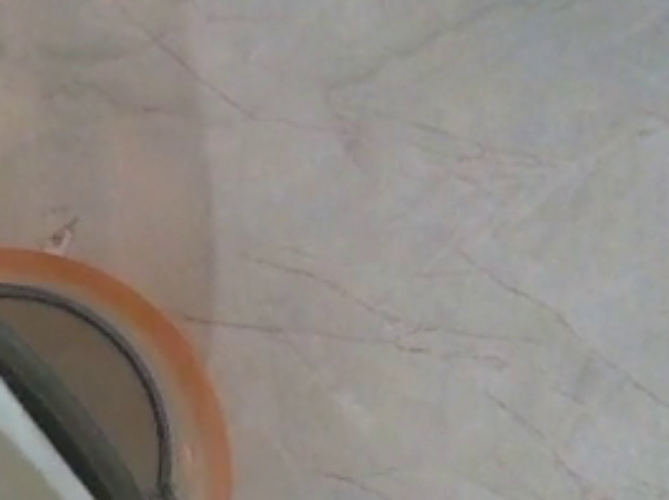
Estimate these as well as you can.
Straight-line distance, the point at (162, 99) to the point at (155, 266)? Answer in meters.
around 0.039 m

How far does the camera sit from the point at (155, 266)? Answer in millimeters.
around 234 mm

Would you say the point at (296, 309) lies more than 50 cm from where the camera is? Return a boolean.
false

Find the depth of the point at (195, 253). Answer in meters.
around 0.235 m

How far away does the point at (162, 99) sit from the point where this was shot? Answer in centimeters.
around 23.5 cm

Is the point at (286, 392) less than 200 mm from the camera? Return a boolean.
false

